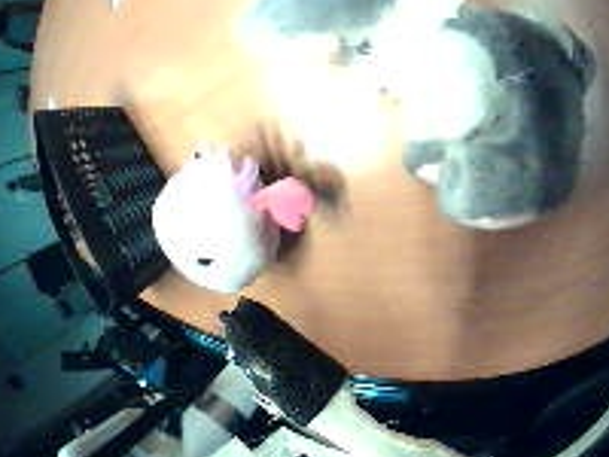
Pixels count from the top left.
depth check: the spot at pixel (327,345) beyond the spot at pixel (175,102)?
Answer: Yes.
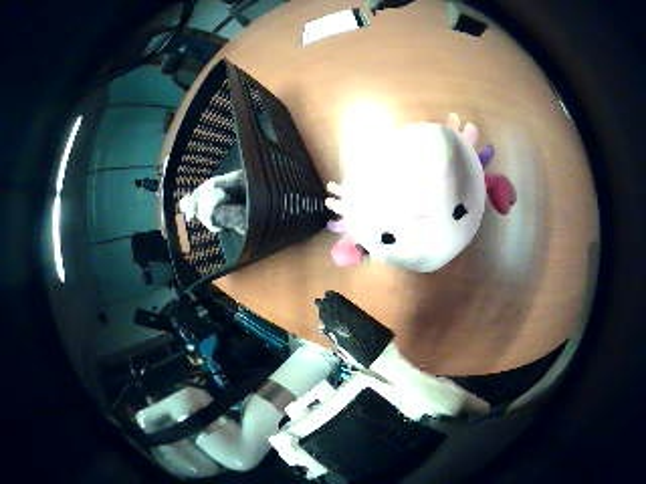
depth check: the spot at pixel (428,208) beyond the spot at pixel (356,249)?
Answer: No.
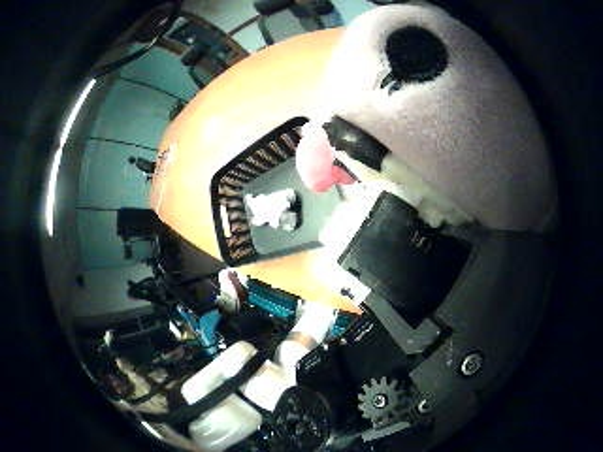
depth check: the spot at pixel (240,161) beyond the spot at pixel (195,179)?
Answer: No.
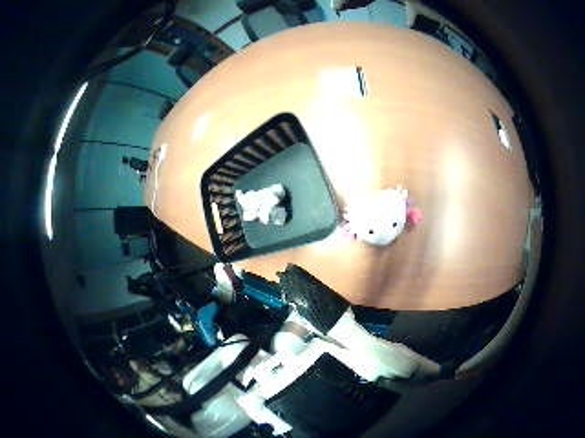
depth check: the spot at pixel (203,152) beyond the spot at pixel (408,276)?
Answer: Yes.
